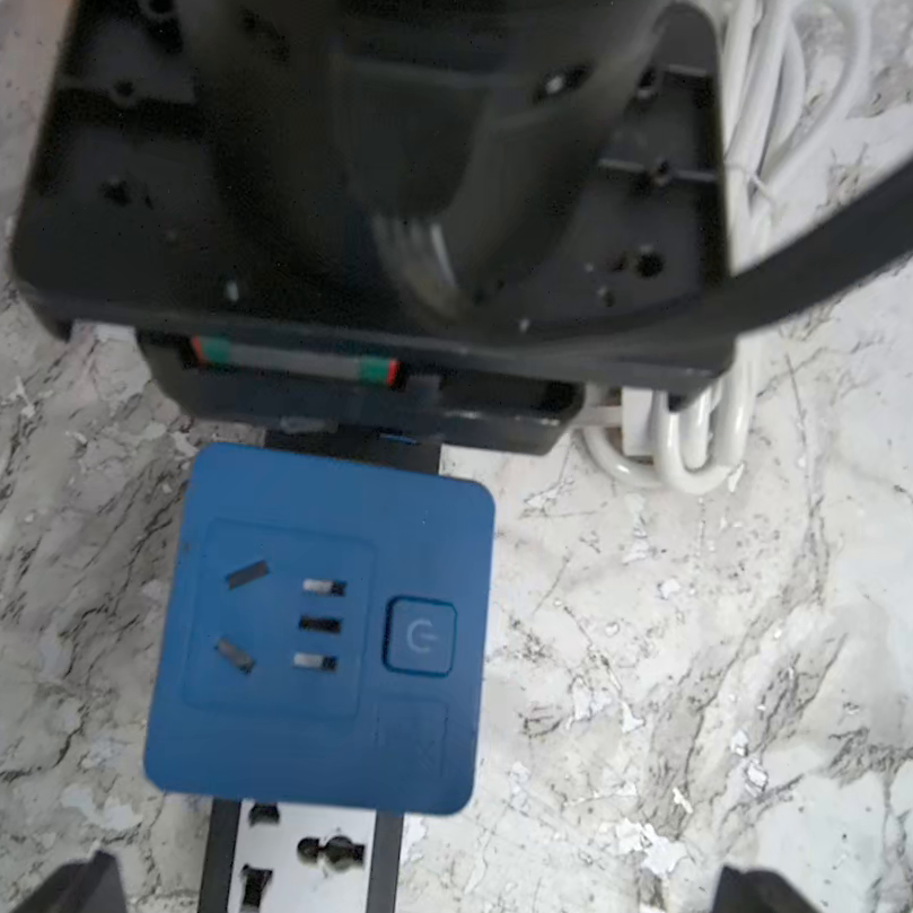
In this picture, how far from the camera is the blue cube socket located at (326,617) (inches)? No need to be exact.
The camera is 5in from the blue cube socket located at (326,617).
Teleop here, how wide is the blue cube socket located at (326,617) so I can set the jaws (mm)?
Close to 57mm.
